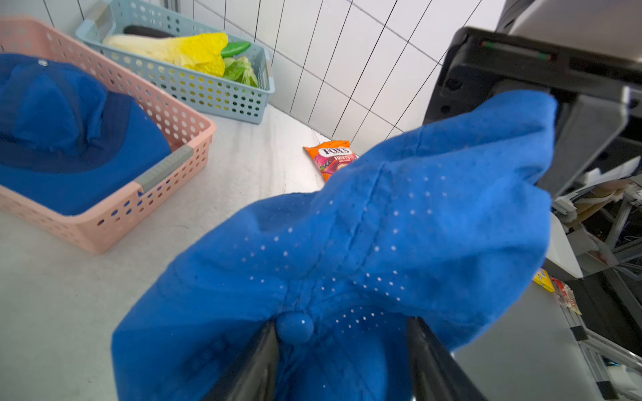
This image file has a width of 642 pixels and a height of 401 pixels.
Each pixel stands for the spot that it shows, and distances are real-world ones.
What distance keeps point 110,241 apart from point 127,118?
166mm

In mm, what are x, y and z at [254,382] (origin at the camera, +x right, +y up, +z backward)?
(-24, -53, -70)

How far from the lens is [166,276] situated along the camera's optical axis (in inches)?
3.07

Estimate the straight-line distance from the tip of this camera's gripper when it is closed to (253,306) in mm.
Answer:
36

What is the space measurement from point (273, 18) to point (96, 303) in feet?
1.922

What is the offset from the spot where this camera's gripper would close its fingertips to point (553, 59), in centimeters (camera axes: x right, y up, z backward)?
(9.7, 10.9, -0.4)

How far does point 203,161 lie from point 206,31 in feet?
1.079

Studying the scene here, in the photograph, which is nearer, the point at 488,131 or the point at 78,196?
the point at 488,131

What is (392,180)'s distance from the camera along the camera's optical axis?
0.075 m

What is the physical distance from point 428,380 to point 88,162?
425 mm

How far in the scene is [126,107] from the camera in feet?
1.043

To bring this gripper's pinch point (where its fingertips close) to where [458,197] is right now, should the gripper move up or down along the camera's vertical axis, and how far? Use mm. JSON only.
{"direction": "up", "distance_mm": 52}

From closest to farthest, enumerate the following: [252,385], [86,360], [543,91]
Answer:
1. [252,385]
2. [543,91]
3. [86,360]

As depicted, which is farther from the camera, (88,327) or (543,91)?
(88,327)

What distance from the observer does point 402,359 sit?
3.47 inches

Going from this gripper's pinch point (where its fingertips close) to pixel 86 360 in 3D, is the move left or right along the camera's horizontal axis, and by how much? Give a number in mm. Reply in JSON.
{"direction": "left", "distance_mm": 232}

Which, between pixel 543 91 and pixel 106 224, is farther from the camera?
pixel 106 224

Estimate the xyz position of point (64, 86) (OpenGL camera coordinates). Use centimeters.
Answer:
(-32.1, 12.9, -26.9)

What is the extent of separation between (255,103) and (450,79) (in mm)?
433

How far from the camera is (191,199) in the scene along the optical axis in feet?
1.129

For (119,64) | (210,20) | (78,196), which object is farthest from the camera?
(210,20)

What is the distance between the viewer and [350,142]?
0.668 meters

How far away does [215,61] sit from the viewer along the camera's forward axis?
1.385ft

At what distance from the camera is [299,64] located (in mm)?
570

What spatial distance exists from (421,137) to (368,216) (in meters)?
0.043

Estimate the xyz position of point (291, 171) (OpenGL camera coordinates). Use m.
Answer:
(-0.085, 0.059, -0.474)

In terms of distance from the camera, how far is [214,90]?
1.339ft
